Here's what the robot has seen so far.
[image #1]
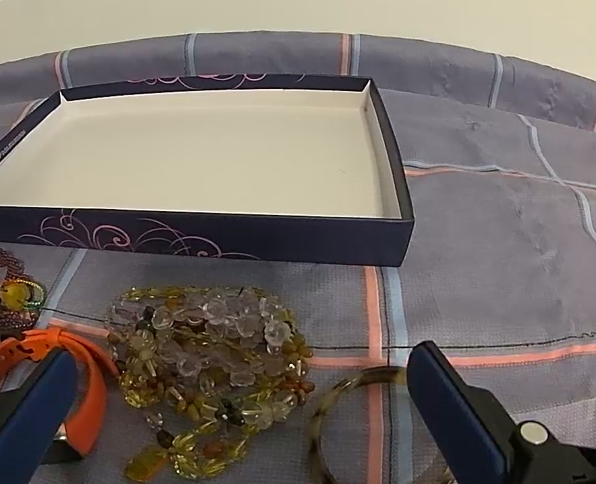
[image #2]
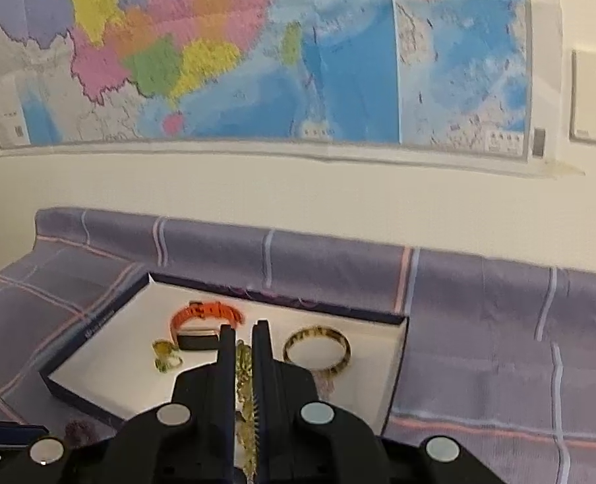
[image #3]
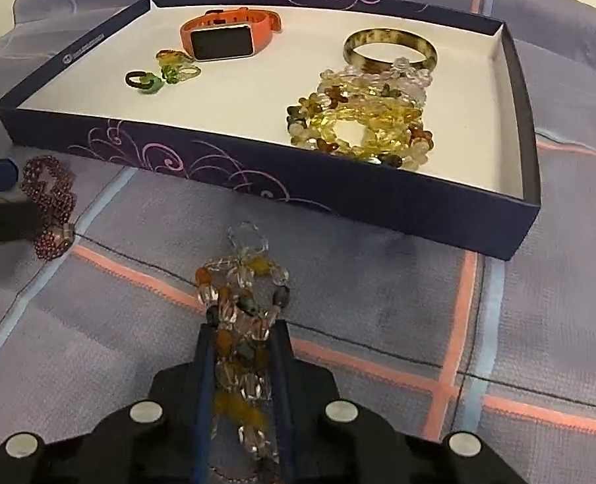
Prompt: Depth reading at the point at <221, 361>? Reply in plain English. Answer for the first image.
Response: Roughly 15.4 cm.

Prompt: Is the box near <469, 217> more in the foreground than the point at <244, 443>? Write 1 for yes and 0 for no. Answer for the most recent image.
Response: 0

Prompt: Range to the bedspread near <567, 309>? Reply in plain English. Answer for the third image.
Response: I'd say 13.0 cm.

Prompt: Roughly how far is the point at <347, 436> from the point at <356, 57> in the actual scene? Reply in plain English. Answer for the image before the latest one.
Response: That's roughly 37.0 cm.

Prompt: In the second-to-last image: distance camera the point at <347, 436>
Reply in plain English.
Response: It's 6.9 cm away.

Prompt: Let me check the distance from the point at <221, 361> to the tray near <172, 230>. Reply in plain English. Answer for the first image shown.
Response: 7.6 cm

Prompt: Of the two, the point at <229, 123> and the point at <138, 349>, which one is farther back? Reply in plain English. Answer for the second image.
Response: The point at <229, 123>, it's more distant.

